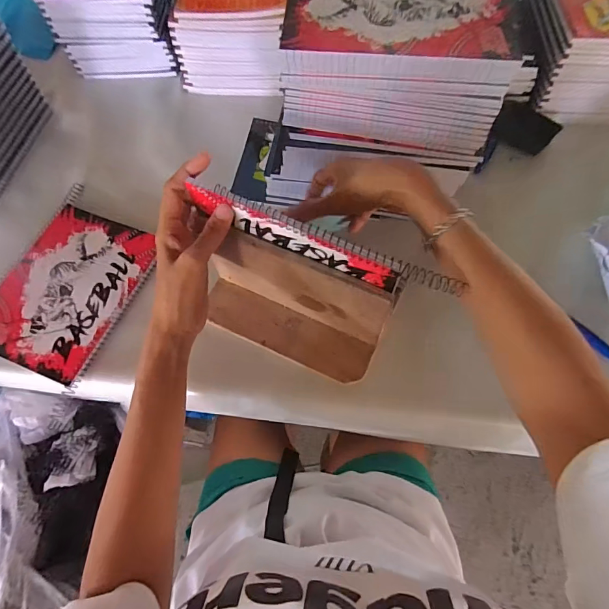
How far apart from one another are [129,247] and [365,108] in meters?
0.31

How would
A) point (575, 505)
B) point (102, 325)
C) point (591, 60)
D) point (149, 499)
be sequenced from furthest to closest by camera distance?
point (591, 60) > point (102, 325) > point (149, 499) > point (575, 505)

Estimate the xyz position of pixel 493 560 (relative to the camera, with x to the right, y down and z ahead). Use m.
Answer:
(0.483, 0.654, 1.016)

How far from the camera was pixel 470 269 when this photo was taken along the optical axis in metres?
0.30

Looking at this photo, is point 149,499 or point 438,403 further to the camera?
point 438,403

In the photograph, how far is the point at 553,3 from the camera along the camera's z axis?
1.604ft

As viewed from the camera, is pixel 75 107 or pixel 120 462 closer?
pixel 120 462

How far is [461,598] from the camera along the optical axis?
241mm

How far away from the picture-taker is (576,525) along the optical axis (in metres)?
0.24

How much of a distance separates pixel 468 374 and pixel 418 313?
89 millimetres

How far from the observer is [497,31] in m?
0.34

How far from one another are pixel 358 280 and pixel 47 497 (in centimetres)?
47.4

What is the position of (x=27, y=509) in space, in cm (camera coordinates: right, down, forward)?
(-33.0, 24.4, 47.4)

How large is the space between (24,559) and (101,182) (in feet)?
1.53

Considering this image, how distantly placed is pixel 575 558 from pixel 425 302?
10.79 inches

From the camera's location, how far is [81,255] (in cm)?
47.6

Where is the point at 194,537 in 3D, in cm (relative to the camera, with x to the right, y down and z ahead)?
(-14.3, 30.3, 51.7)

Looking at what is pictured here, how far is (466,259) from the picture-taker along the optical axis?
29.8cm

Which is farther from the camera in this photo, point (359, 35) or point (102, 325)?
point (102, 325)

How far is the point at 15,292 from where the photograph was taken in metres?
0.45

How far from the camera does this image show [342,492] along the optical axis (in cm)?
50.6

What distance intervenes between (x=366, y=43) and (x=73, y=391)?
0.43 meters

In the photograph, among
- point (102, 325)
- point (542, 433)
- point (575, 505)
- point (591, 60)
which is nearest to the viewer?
point (575, 505)
